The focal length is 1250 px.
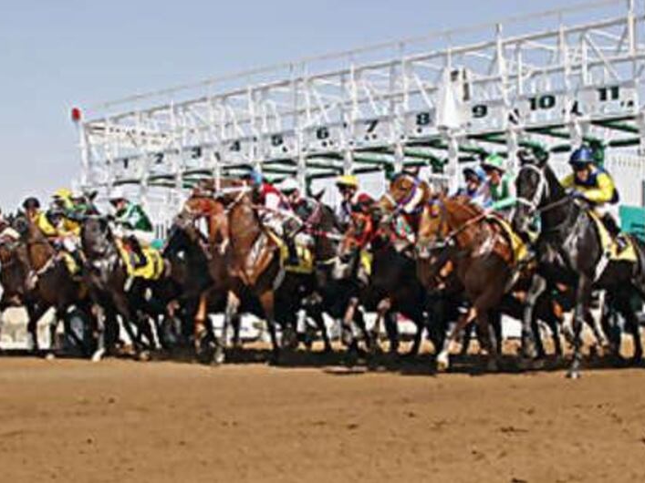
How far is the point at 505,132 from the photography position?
1454 inches

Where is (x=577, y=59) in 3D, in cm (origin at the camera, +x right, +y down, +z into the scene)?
(751, -535, 3669)

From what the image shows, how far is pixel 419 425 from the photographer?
35.7 ft

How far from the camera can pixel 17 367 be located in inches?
771

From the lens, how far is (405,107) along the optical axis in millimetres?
40679

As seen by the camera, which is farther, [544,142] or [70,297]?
[544,142]

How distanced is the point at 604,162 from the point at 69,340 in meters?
17.3

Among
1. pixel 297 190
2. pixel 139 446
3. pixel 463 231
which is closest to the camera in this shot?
pixel 139 446

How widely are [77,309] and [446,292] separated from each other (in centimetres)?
900

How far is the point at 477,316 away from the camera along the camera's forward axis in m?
17.0

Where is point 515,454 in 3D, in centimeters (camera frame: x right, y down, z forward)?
(141, 156, 912)

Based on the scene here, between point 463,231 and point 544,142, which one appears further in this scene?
point 544,142

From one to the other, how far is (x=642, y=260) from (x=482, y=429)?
798cm

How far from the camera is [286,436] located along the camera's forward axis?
10225 mm

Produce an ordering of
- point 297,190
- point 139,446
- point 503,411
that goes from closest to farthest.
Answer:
1. point 139,446
2. point 503,411
3. point 297,190

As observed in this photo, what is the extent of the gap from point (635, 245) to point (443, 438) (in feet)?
28.1

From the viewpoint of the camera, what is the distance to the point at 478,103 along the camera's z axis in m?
38.3

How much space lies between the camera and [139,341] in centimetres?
2302

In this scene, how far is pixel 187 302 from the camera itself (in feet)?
72.7

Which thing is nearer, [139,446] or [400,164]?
[139,446]

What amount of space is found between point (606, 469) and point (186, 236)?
1327cm

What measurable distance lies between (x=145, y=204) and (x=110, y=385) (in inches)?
1417

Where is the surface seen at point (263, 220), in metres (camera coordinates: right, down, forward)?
(-0.91, -0.32, 19.20)
